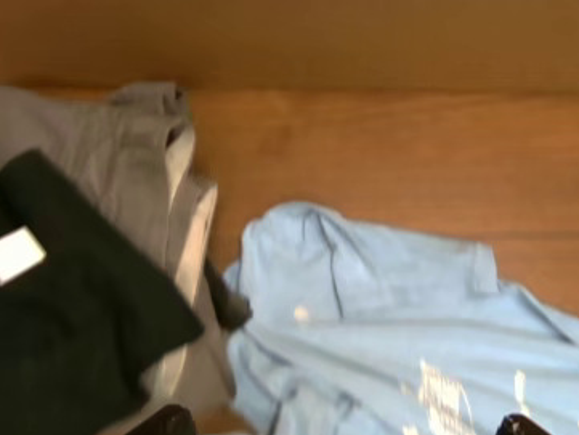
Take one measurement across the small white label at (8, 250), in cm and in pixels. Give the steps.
Physical span ≈ 3.0 cm
Opposite edges: (0, 237), (22, 273)
Span in the image = √((22 - 0)² + (273 - 237)²) = 42 px
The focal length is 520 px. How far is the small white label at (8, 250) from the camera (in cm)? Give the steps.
Depth = focal length · physical span / span in the image = 520 · 3.0 / 42 = 37.1 cm
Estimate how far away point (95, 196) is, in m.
0.417
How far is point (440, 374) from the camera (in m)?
0.472
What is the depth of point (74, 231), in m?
0.389
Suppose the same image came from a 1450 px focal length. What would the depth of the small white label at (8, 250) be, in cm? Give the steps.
Depth = focal length · physical span / span in the image = 1450 · 3.0 / 42 = 103.6 cm
